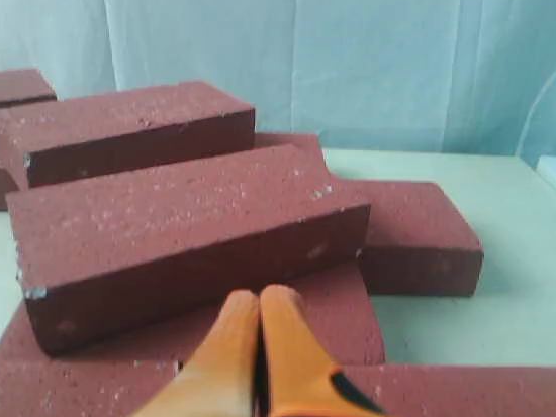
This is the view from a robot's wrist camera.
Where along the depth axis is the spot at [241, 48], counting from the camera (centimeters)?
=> 68.5 cm
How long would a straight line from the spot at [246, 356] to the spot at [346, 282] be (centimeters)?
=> 29.1 cm
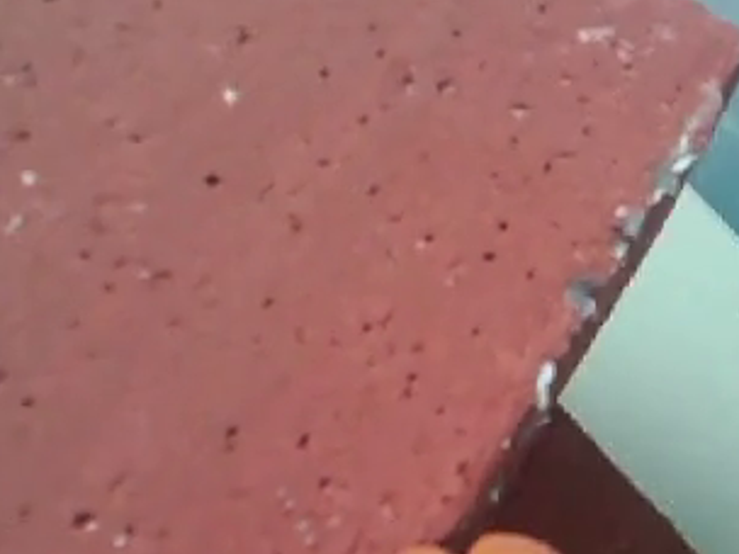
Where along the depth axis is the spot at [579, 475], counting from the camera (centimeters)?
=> 20.9 cm
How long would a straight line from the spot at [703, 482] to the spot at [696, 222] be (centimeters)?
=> 6.4 cm
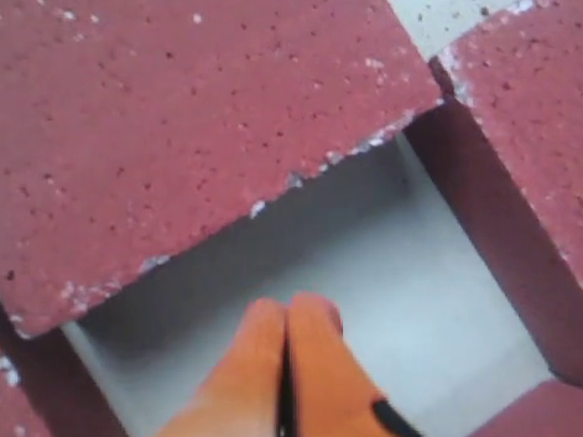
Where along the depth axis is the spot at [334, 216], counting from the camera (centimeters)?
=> 20.1 cm
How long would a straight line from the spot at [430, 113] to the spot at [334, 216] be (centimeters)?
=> 4.6 cm
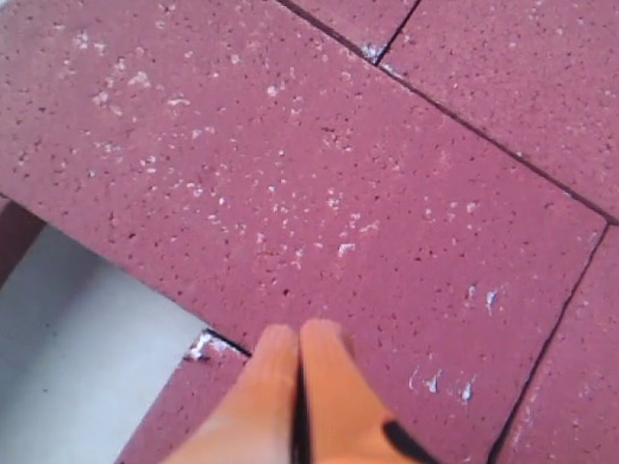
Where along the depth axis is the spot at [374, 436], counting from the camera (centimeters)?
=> 7.9 cm
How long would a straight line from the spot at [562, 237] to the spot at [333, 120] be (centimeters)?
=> 9.9 cm
